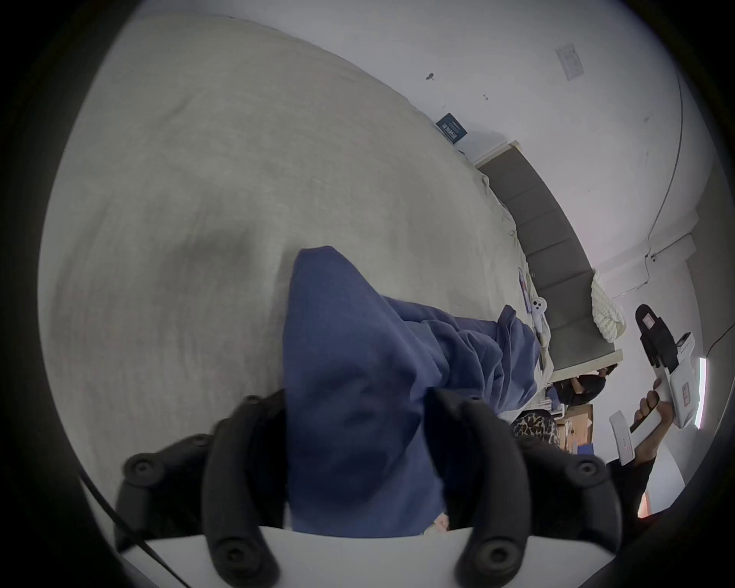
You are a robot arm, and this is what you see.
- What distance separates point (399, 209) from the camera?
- 22 cm
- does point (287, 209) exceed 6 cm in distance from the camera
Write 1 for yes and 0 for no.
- 1
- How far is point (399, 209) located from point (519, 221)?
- 90 cm
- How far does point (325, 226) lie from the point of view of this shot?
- 15 cm
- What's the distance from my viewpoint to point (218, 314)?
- 9 cm
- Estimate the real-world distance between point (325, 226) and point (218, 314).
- 9 cm
